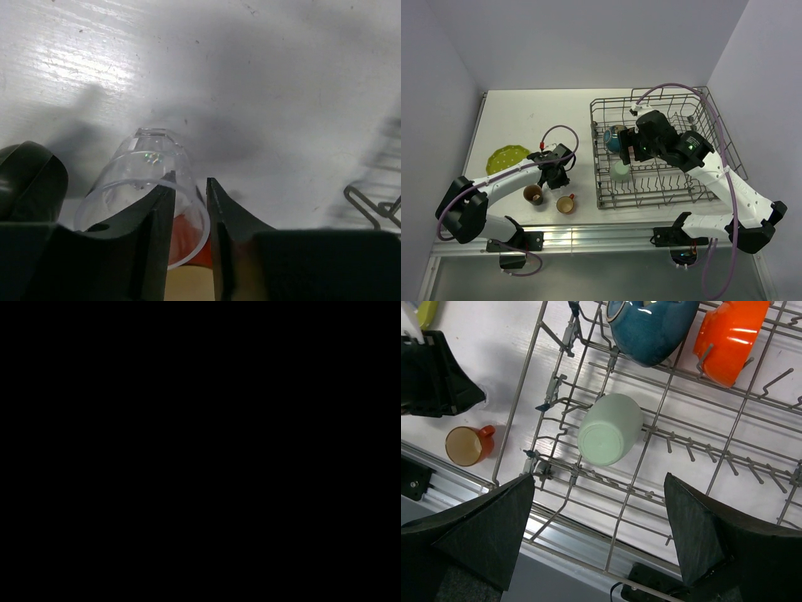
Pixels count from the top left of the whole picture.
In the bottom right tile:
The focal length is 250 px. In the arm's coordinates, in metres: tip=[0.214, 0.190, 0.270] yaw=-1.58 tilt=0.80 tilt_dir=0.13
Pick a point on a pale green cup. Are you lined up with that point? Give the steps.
Pale green cup: at (609, 430)
Spot straight below the gripper: (618, 457)
Offset right in the picture ≈ -0.008 m
Offset up in the picture ≈ 0.029 m
Picture right, in the arm's axes = (cos(yaw), sin(yaw)) = (cos(-1.58), sin(-1.58)) = (-0.009, -1.000)
Picture up, in the arm's axes = (-sin(yaw), cos(yaw)) = (1.000, -0.009)
Move = offset right × picture right + offset up × picture up = -0.008 × (-0.009, -1.000) + 0.029 × (1.000, -0.009) = (0.029, 0.008) m
Goal = tip + move = (0.214, 0.190) + (0.029, 0.008) = (0.243, 0.198) m
Length of the move = √(0.029² + 0.008²) = 0.030 m
Lined up (within 0.02 m)? 0.030 ≥ 0.02, so no
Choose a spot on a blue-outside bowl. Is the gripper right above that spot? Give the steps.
Blue-outside bowl: at (652, 329)
Spot straight below the gripper: (618, 457)
Offset right in the picture ≈ 0.035 m
Offset up in the picture ≈ 0.136 m
Picture right, in the arm's axes = (cos(yaw), sin(yaw)) = (cos(-1.58), sin(-1.58)) = (-0.009, -1.000)
Picture up, in the arm's axes = (-sin(yaw), cos(yaw)) = (1.000, -0.009)
Move = offset right × picture right + offset up × picture up = 0.035 × (-0.009, -1.000) + 0.136 × (1.000, -0.009) = (0.136, -0.036) m
Goal = tip + move = (0.214, 0.190) + (0.136, -0.036) = (0.350, 0.154) m
Length of the move = √(0.136² + (-0.036)²) = 0.141 m
Lined up (within 0.02 m)? 0.141 ≥ 0.02, so no
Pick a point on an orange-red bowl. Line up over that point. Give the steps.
Orange-red bowl: at (729, 338)
Spot straight below the gripper: (618, 457)
Offset right in the picture ≈ 0.117 m
Offset up in the picture ≈ 0.127 m
Picture right, in the arm's axes = (cos(yaw), sin(yaw)) = (cos(-1.58), sin(-1.58)) = (-0.009, -1.000)
Picture up, in the arm's axes = (-sin(yaw), cos(yaw)) = (1.000, -0.009)
Move = offset right × picture right + offset up × picture up = 0.117 × (-0.009, -1.000) + 0.127 × (1.000, -0.009) = (0.126, -0.118) m
Goal = tip + move = (0.214, 0.190) + (0.126, -0.118) = (0.340, 0.072) m
Length of the move = √(0.126² + (-0.118)²) = 0.173 m
Lined up before the move (within 0.02 m)? 0.173 ≥ 0.02, so no
